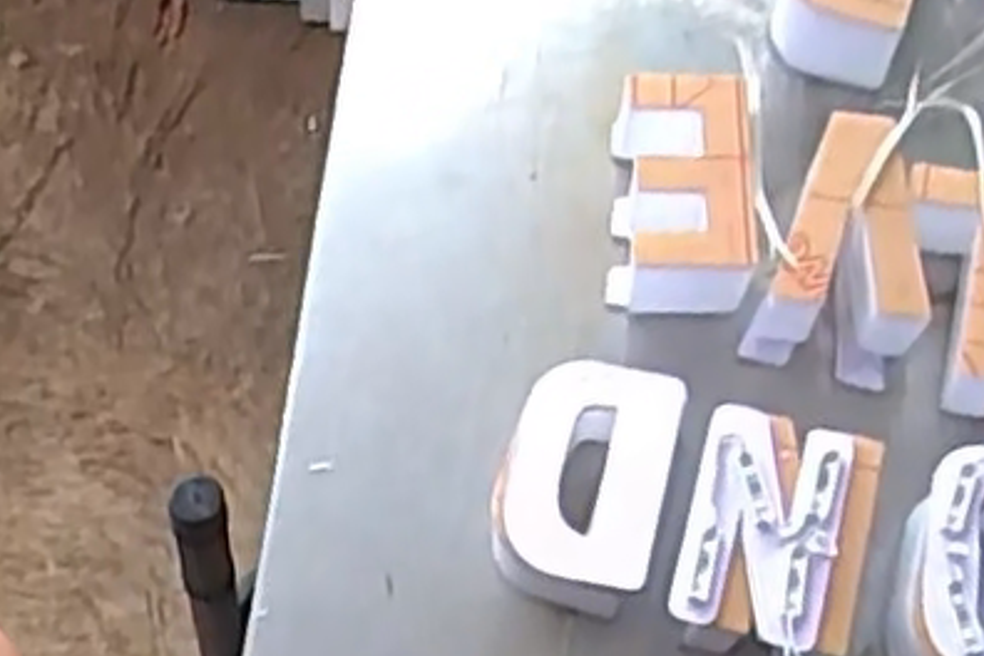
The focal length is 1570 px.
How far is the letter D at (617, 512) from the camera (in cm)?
57.9
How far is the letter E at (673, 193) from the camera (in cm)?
61.8
